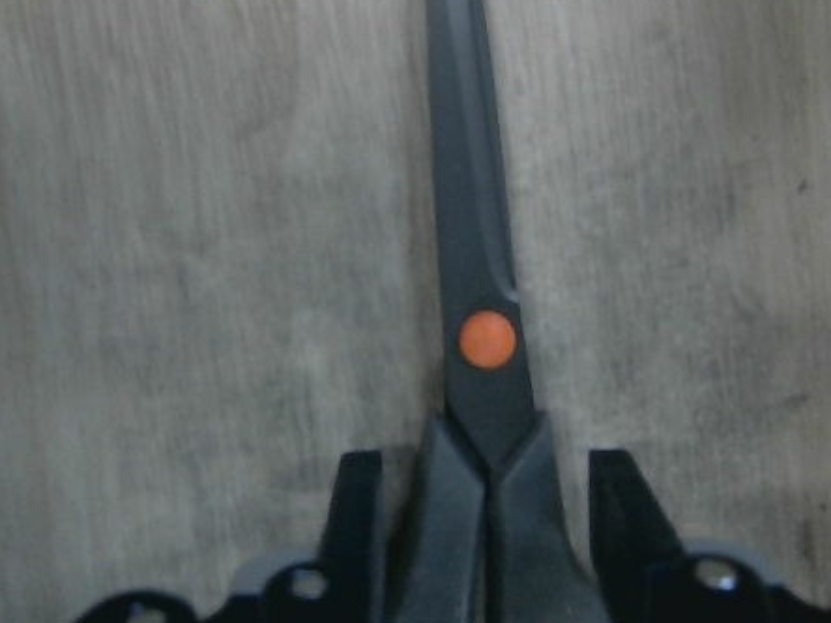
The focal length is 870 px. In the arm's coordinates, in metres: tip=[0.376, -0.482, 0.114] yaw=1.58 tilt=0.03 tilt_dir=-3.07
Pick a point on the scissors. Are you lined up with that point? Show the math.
Scissors: pixel (480, 556)
Spot straight below the gripper: (484, 499)
Error right in the image ~ -0.002 m
Error up in the image ~ -0.002 m
Image right, in the arm's axes = (cos(yaw), sin(yaw)) = (cos(1.58), sin(1.58)) = (-0.009, 1.000)
Image up, in the arm's axes = (-sin(yaw), cos(yaw)) = (-1.000, -0.009)
Move = error right * image right + error up * image up = -0.002 * (-0.009, 1.000) + (-0.002) * (-1.000, -0.009) = (0.002, -0.002) m
Target = tip + move = (0.376, -0.482) + (0.002, -0.002) = (0.378, -0.484) m
Length of the move = sqrt(0.002**2 + (-0.002)**2) = 0.003 m
Lined up (within 0.02 m)? 0.003 < 0.02, so yes
